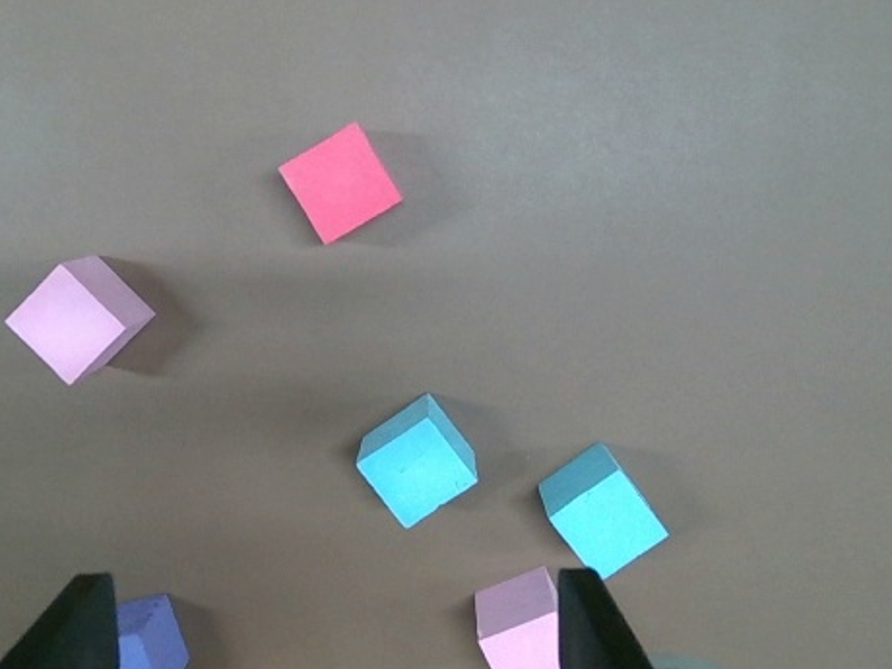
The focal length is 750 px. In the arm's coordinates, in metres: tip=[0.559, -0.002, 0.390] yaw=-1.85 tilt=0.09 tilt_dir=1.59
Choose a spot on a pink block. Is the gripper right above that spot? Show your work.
Pink block: at (342, 187)
Where the gripper would land: (413, 310)
Error right in the picture ≈ -0.042 m
Error up in the picture ≈ 0.090 m
Picture right, in the arm's axes = (cos(yaw), sin(yaw)) = (cos(-1.85), sin(-1.85)) = (-0.276, -0.961)
Picture up, in the arm's axes = (-sin(yaw), cos(yaw)) = (0.961, -0.276)
Move = error right × picture right + error up × picture up = -0.042 × (-0.276, -0.961) + 0.090 × (0.961, -0.276) = (0.098, 0.016) m
Goal = tip + move = (0.559, -0.002) + (0.098, 0.016) = (0.657, 0.014) m
Length of the move = √(0.098² + 0.016²) = 0.099 m
Lined up (within 0.02 m)? 0.099 ≥ 0.02, so no
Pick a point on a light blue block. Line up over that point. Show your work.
Light blue block: at (598, 507)
Where the gripper would land: (413, 310)
Error right in the picture ≈ 0.126 m
Error up in the picture ≈ -0.126 m
Picture right, in the arm's axes = (cos(yaw), sin(yaw)) = (cos(-1.85), sin(-1.85)) = (-0.276, -0.961)
Picture up, in the arm's axes = (-sin(yaw), cos(yaw)) = (0.961, -0.276)
Move = error right × picture right + error up × picture up = 0.126 × (-0.276, -0.961) + (-0.126) × (0.961, -0.276) = (-0.156, -0.086) m
Goal = tip + move = (0.559, -0.002) + (-0.156, -0.086) = (0.403, -0.088) m
Length of the move = √((-0.156)² + (-0.086)²) = 0.178 m
Lined up before the move (within 0.02 m)? 0.178 ≥ 0.02, so no
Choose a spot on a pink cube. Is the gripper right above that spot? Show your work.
Pink cube: at (514, 611)
Where the gripper would land: (413, 310)
Error right in the picture ≈ 0.073 m
Error up in the picture ≈ -0.214 m
Picture right, in the arm's axes = (cos(yaw), sin(yaw)) = (cos(-1.85), sin(-1.85)) = (-0.276, -0.961)
Picture up, in the arm's axes = (-sin(yaw), cos(yaw)) = (0.961, -0.276)
Move = error right × picture right + error up × picture up = 0.073 × (-0.276, -0.961) + (-0.214) × (0.961, -0.276) = (-0.226, -0.011) m
Goal = tip + move = (0.559, -0.002) + (-0.226, -0.011) = (0.333, -0.013) m
Length of the move = √((-0.226)² + (-0.011)²) = 0.226 m
Lined up (within 0.02 m)? 0.226 ≥ 0.02, so no
